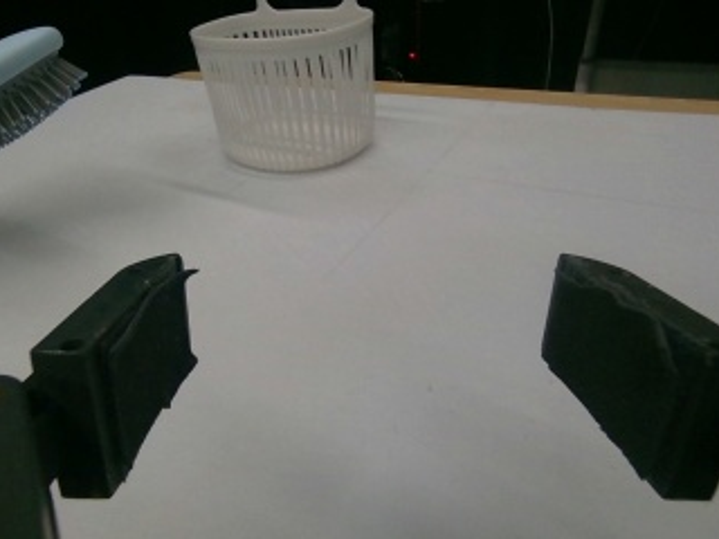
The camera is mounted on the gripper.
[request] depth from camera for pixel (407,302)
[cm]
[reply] 23.2 cm
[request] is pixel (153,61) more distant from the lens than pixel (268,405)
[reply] yep
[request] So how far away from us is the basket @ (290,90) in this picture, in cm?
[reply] 31.4 cm
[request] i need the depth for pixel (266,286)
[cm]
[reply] 24.9 cm
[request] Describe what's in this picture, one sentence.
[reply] Two dark gripper jaws are open over a white table surface, with a white slotted plastic basket toward the back and part of a light blue brush at the left edge.
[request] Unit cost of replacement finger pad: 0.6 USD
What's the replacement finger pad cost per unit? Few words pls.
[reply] 0.6 USD per unit
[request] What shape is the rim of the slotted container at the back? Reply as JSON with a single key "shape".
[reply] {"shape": "oval"}
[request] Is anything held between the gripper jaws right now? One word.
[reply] No
